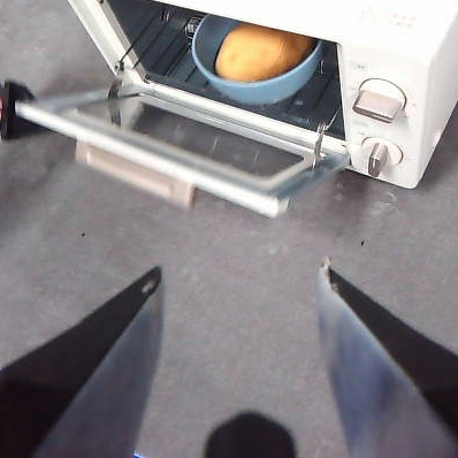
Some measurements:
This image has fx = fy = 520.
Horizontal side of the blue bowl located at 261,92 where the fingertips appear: left
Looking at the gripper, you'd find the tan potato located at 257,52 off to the right in this shot.
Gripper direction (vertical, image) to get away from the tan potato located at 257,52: down.
